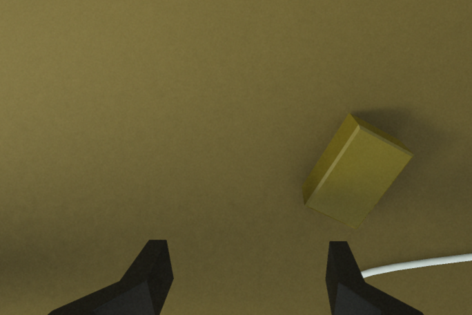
Relative to the hand, does the block seen at (355, 171) fall on the left or right?
right
Relative to the hand, does the spot at pixel (106, 29) fall on the left or right?
left
Relative to the hand, does the spot at pixel (420, 243) fall on the left or right?
right
Relative to the hand, does the spot at pixel (138, 75) fall on the left or right?
left
How far should the end effector advance along its axis to be level with the block seen at (355, 171) (cm)? Number only.
3
I'd like the distance from the camera to the spot at pixel (420, 243). In cm, please. Number only.
18
